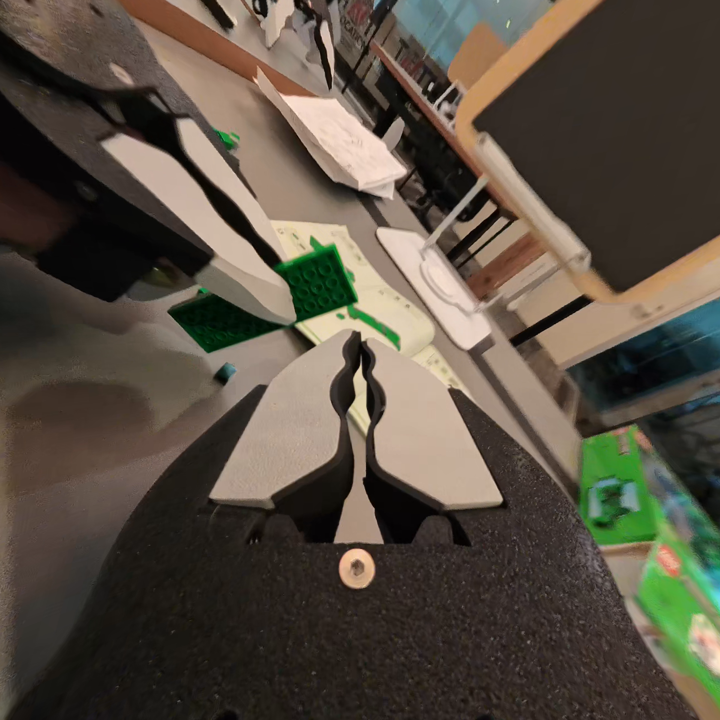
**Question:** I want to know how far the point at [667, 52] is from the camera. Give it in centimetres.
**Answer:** Depth: 31.5 cm.

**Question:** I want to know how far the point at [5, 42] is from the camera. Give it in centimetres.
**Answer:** Depth: 7.1 cm.

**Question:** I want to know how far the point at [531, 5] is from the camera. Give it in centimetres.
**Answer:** Depth: 313.8 cm.

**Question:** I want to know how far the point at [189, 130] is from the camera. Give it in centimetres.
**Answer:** Depth: 12.5 cm.

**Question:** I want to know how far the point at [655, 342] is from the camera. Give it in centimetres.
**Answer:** Depth: 298.1 cm.

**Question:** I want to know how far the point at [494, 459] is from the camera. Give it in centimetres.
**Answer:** Depth: 7.2 cm.

